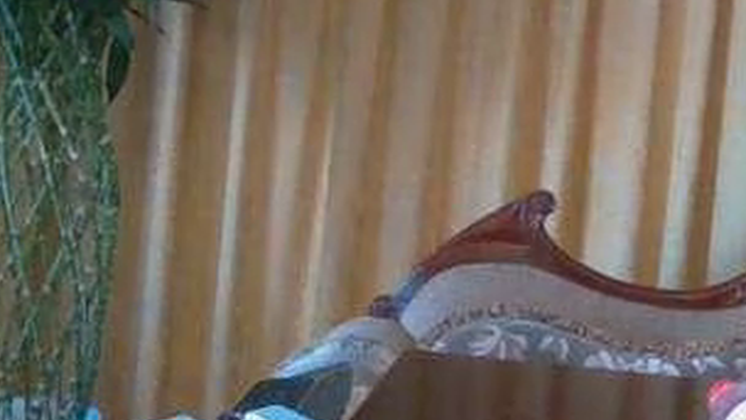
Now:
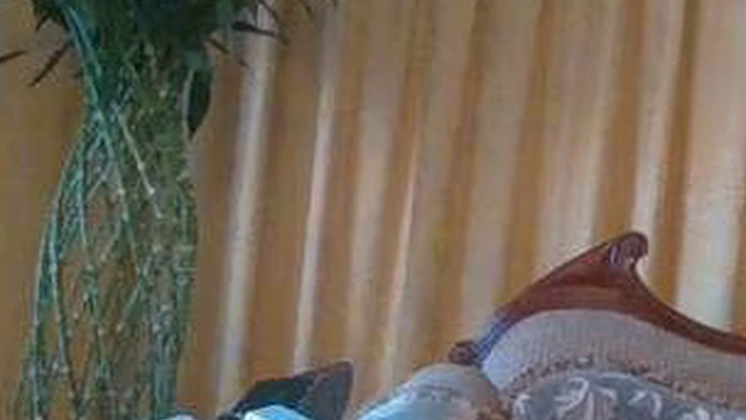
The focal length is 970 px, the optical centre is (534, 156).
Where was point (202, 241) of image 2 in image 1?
[124, 204]
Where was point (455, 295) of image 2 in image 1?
[372, 252]
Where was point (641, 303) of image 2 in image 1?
[549, 257]
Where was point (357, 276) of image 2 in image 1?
[275, 237]
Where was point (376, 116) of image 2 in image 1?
[293, 81]
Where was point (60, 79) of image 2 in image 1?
out of view
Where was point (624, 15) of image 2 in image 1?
out of view
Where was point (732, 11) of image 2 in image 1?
out of view
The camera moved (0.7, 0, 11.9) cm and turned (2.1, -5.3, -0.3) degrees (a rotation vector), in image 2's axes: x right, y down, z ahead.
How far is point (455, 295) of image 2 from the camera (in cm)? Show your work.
Match in image 1: (372, 252)
Lens distortion: small
With the camera's turn undone = (372, 252) rotated by (-2.1, 5.3, 0.3) degrees = (462, 286)
Parallax in y = 286 - 295 = -9 px, too small to triangulate
Depth by eye ≈ 254.9 cm
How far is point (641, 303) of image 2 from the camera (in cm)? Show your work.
Match in image 1: (549, 257)
Lens distortion: small
With the camera's turn undone = (549, 257) rotated by (-2.1, 5.3, 0.3) degrees = (639, 294)
Parallax in y = 294 - 303 = -9 px, too small to triangulate
Depth by eye ≈ 192.9 cm
